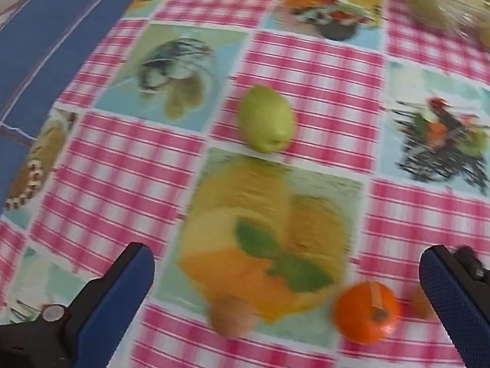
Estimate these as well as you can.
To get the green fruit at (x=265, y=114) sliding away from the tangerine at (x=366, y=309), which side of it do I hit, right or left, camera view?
right
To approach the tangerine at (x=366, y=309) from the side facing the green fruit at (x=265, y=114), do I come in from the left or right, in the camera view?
left
